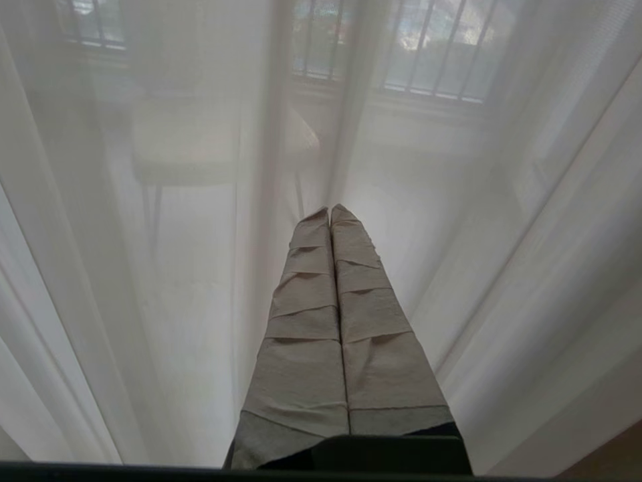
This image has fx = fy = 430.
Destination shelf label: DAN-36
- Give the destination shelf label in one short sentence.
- The destination shelf label is DAN-36.
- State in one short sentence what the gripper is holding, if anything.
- The gripper's fingers are closed together and don't appear to be holding anything.
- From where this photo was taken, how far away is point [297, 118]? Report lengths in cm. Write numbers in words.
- Thirty centimetres
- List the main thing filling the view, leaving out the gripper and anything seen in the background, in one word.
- Curtains
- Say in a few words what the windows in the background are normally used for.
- Letting in light and air
